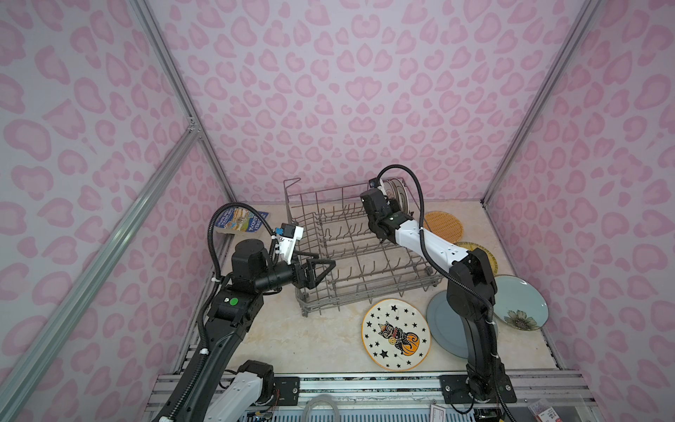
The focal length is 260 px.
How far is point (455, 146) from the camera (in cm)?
105.5
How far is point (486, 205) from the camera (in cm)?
126.2
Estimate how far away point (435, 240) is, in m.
0.611
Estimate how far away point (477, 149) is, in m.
1.060
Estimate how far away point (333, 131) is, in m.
1.001
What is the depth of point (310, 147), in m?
1.048
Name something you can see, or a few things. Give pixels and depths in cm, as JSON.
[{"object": "grey metal frame post", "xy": [194, 121], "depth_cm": 92.0}, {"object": "cat and stars plate", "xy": [396, 336], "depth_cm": 83.7}]
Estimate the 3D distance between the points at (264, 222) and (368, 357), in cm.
52.0
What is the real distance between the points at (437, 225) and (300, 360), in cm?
74.7
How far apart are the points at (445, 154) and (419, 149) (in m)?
0.114
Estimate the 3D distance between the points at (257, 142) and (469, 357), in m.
0.994
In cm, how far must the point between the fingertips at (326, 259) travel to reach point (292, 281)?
10.6
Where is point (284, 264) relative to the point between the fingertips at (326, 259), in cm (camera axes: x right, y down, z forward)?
-9.0, 0.2, -7.0
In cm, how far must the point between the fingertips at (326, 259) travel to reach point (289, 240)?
11.5
